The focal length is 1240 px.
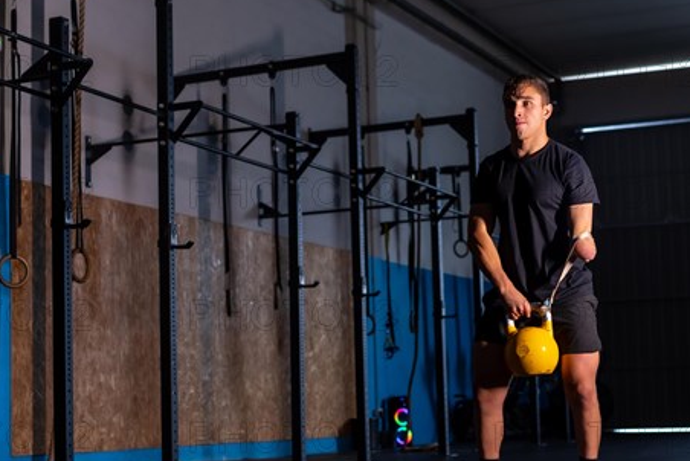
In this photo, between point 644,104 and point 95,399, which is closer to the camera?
point 95,399

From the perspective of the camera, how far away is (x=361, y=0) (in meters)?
11.3

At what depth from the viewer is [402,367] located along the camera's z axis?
1149cm

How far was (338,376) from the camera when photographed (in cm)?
1021

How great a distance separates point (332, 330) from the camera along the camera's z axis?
10.2m

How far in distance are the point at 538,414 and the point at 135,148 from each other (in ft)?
15.1

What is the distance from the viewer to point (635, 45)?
14181 millimetres

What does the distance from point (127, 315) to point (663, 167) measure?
29.1ft

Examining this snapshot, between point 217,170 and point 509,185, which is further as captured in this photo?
point 217,170

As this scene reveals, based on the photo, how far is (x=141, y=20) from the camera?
7983mm

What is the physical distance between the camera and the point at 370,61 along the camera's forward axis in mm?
11312

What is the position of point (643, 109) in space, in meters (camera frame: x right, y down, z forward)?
(3.55, -1.44, 14.80)

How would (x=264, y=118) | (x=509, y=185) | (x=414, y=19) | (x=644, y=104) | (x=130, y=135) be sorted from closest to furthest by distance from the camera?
(x=509, y=185), (x=130, y=135), (x=264, y=118), (x=414, y=19), (x=644, y=104)

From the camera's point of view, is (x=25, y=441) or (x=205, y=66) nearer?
(x=25, y=441)

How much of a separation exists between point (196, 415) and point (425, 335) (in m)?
4.29

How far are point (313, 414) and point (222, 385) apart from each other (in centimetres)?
136

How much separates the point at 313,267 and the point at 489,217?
6009mm

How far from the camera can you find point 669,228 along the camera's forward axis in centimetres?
1466

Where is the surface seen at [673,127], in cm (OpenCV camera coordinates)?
(391, -122, 1477)

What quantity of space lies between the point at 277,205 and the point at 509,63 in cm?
633

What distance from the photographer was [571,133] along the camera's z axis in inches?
597

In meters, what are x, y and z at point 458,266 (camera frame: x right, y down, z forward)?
(1.23, 0.39, 13.43)

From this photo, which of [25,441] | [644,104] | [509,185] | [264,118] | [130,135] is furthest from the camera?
[644,104]
